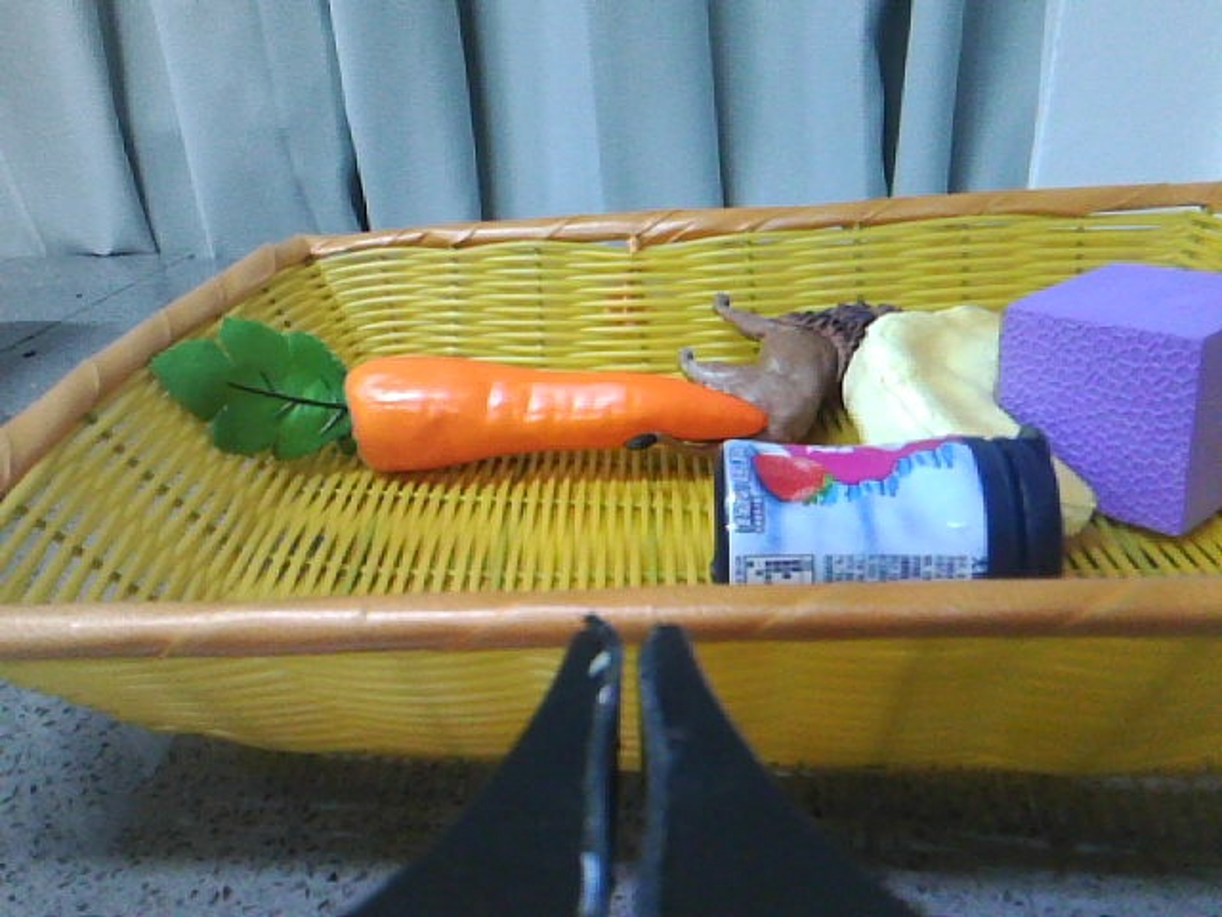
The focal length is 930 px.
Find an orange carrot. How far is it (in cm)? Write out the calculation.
Position in the image: (537, 409)
Endpoints: (350, 413), (764, 413)
Apparent size = 764 - 350 = 414 px
Actual size ≈ 14.0 cm
Distance = focal length * actual size / apparent size = 930 * 14.0 / 414 = 31.4 cm
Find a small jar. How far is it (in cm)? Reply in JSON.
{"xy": [888, 505], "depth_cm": 22.9}
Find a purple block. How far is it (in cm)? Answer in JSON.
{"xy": [1117, 392], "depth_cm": 27.4}
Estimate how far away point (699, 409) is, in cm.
31.0
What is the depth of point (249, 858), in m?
0.20
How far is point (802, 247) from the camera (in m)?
0.39
